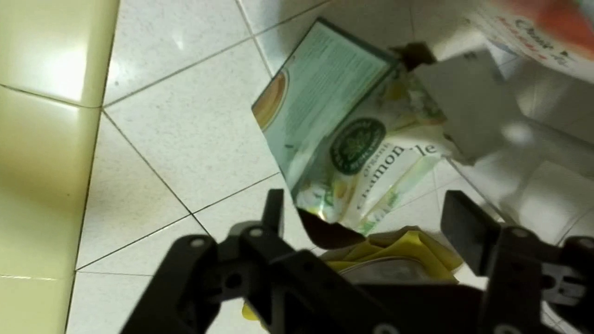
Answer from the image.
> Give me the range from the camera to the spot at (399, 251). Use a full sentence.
The depth of the spot at (399, 251) is 36.2 centimeters.
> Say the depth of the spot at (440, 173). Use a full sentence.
The spot at (440, 173) lies at roughly 34.3 centimeters from the camera.
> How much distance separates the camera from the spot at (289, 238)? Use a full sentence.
The spot at (289, 238) has a depth from the camera of 33.6 centimeters.
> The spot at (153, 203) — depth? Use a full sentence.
The spot at (153, 203) is at a depth of 26.9 centimeters.
